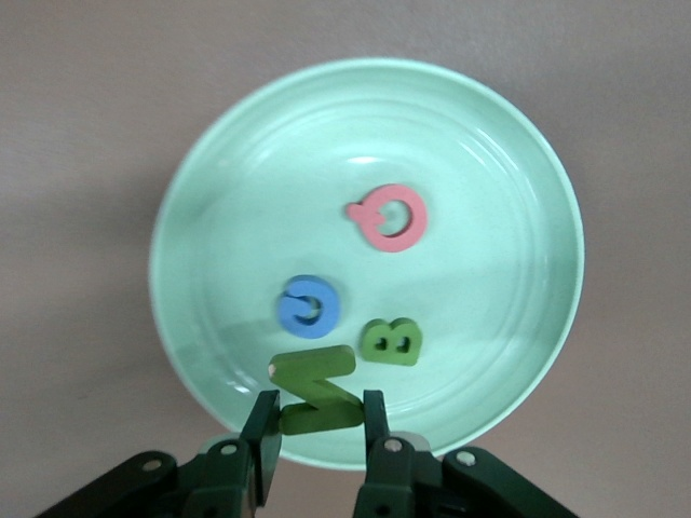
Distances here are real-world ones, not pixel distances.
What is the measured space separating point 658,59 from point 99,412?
33.4 centimetres

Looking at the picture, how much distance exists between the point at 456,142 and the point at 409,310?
86 mm

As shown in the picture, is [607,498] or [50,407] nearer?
[50,407]

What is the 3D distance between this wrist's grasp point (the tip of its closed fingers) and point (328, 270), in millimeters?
72

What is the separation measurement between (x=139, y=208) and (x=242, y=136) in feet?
0.212

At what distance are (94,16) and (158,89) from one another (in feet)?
0.120

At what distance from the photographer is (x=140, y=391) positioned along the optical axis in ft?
0.740

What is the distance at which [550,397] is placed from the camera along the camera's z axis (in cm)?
24.3

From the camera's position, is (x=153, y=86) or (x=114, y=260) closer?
(x=153, y=86)

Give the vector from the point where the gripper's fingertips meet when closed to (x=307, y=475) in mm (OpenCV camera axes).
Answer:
(-14, 69, 85)

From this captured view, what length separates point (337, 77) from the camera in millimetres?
168

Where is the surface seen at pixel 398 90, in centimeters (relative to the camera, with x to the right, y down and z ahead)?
(2.2, -7.3, 17.9)

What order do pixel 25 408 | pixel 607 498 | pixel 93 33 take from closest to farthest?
pixel 93 33, pixel 25 408, pixel 607 498

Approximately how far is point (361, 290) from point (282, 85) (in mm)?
103

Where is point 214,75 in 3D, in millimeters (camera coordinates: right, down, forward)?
(-59, -82, 184)

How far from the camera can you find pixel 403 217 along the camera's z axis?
204 millimetres

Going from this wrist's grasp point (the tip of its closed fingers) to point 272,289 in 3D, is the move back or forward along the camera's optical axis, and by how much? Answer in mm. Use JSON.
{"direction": "forward", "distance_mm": 46}

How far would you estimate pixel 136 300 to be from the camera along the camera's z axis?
0.211 m

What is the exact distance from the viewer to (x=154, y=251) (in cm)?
17.6

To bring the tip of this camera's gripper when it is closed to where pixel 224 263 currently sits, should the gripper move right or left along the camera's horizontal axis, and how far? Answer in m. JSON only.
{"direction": "left", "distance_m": 0.049}

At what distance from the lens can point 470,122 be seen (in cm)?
18.6

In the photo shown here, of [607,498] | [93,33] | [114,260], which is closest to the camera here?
[93,33]

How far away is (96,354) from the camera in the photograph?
0.715ft

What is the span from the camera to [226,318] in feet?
0.682

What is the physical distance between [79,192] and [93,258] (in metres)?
0.032

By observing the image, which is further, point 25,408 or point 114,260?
point 25,408

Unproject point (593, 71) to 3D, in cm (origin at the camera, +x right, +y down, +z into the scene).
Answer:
(11.4, -8.8, 19.3)
